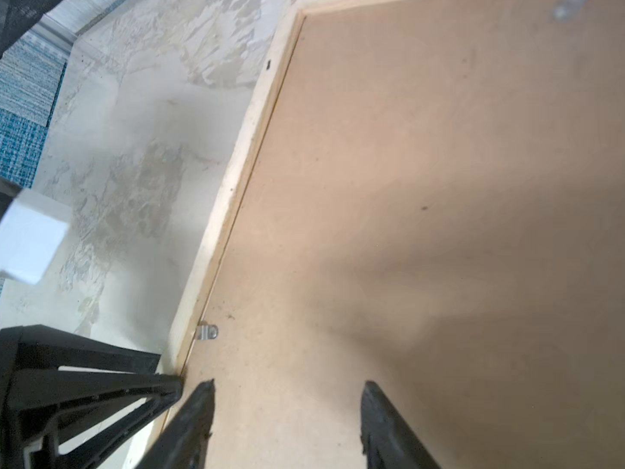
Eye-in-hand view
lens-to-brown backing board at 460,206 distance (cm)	13
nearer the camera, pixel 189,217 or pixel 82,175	pixel 189,217
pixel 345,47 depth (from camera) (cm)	18
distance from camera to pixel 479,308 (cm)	12
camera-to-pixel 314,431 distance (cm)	14
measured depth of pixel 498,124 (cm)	13
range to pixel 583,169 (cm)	11
